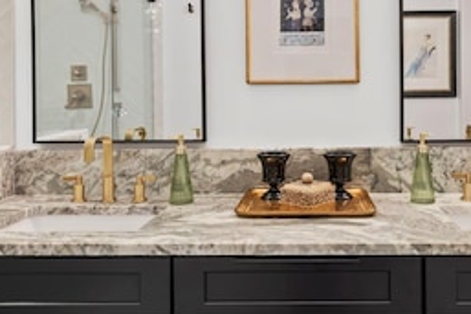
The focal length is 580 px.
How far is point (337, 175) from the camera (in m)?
1.977
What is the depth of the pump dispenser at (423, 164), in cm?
198.7
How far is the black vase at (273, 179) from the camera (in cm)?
196.5
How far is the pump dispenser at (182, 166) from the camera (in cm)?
201.6
